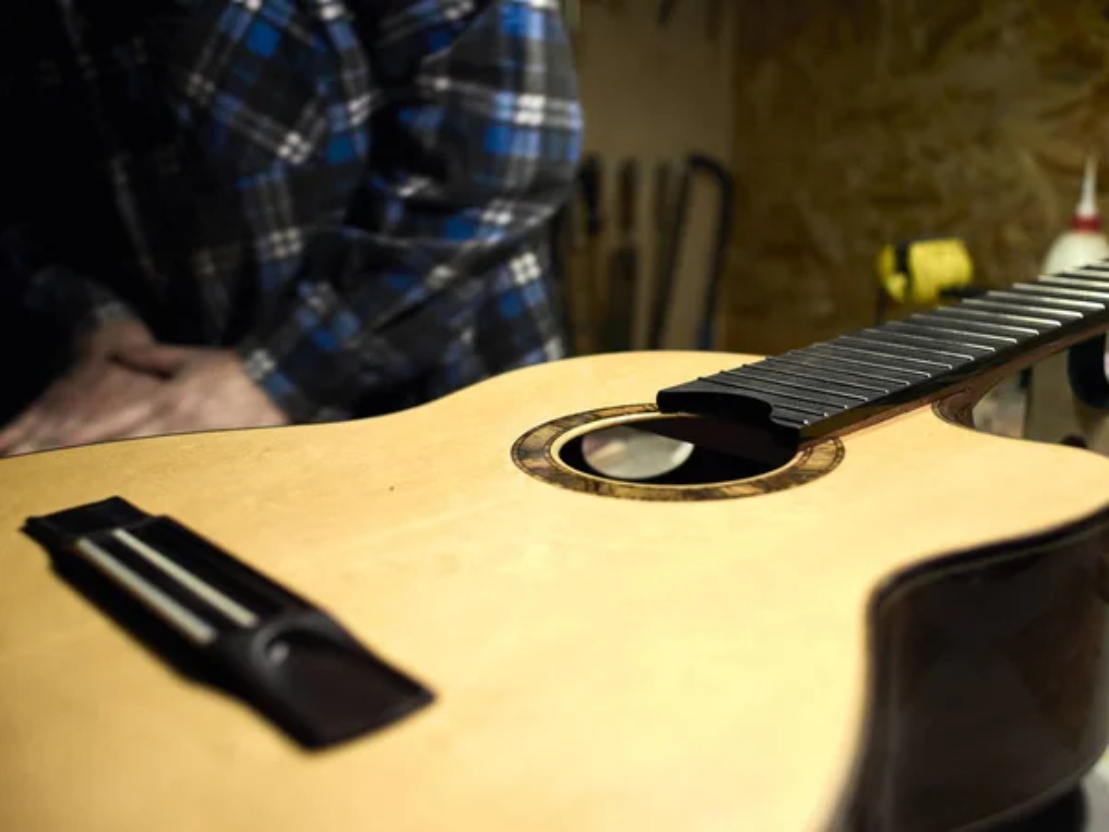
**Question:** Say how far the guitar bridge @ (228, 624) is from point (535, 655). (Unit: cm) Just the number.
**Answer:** 11.1

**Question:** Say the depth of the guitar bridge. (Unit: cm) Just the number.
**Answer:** 52.7

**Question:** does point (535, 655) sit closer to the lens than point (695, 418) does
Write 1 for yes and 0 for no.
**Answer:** 1

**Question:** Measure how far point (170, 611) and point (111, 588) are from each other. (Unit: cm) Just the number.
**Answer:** 4.1

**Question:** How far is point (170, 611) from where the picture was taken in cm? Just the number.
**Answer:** 53.5

